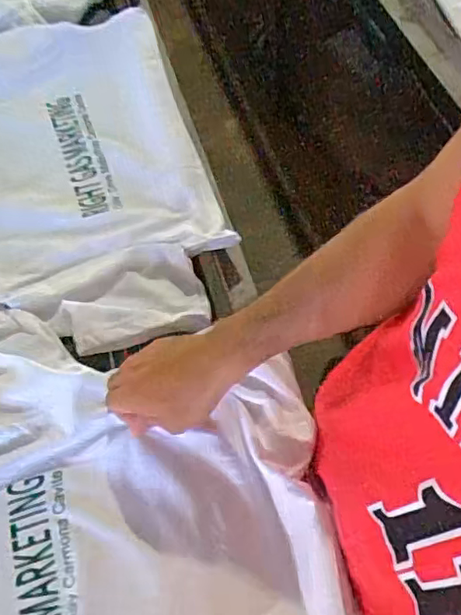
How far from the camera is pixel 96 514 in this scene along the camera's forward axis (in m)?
0.58

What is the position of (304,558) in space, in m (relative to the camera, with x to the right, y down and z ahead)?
(0.065, 0.222, 0.534)

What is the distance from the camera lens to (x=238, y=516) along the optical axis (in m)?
0.57

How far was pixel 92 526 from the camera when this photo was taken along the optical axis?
57.1 centimetres

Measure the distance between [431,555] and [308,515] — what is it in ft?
0.65

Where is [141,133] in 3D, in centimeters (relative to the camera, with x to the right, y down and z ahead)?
(-12.6, -24.7, 82.4)

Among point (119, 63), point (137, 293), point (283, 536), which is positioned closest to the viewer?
point (283, 536)

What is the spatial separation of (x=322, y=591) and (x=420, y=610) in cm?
16.9

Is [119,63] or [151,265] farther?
[119,63]

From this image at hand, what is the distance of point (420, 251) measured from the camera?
477 millimetres

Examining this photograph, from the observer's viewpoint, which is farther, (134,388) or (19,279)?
(19,279)

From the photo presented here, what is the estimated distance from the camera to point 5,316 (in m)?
0.69

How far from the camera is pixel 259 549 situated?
1.820 feet

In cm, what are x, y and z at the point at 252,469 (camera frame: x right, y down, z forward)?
(2.1, 15.7, 58.3)

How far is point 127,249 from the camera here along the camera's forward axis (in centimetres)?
72.7

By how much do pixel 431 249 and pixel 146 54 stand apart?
59.4cm

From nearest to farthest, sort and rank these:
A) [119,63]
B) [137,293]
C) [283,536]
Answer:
[283,536], [137,293], [119,63]

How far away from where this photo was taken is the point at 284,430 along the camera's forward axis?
0.60 meters

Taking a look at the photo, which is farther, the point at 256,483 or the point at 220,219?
the point at 220,219

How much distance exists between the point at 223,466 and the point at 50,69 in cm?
63.7

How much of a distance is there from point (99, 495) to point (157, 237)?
311 millimetres

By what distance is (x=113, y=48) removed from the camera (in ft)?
2.88

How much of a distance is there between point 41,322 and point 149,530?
0.877 feet
